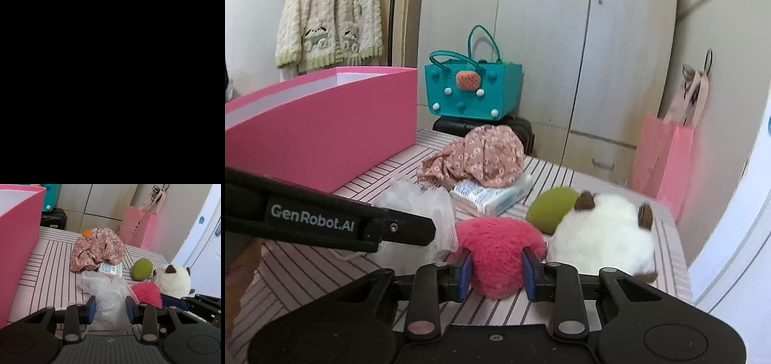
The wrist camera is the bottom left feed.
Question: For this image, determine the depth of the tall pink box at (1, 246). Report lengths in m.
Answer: 0.086

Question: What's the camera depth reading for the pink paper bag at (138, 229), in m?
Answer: 0.732

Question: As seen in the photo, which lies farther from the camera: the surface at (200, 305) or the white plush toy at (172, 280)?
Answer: white plush toy at (172, 280)

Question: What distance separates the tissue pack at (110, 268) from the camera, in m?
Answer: 0.227

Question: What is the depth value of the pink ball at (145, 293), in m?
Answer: 0.188

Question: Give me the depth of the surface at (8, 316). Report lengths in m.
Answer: 0.119

